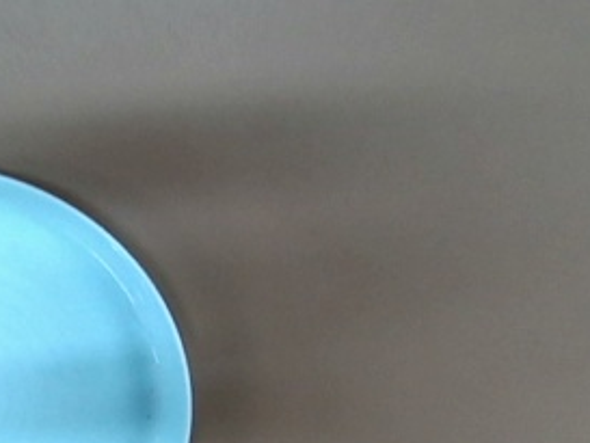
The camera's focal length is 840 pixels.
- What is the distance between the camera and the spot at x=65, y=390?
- Looks like 310 millimetres.
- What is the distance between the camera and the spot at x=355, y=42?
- Looks like 309 millimetres.
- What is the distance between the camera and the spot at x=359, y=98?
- Looks like 313 millimetres.
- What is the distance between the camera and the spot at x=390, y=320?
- Looks like 334 millimetres.
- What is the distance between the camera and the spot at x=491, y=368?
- Looks like 347 millimetres.
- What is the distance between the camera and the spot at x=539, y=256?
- Looks like 340 millimetres.
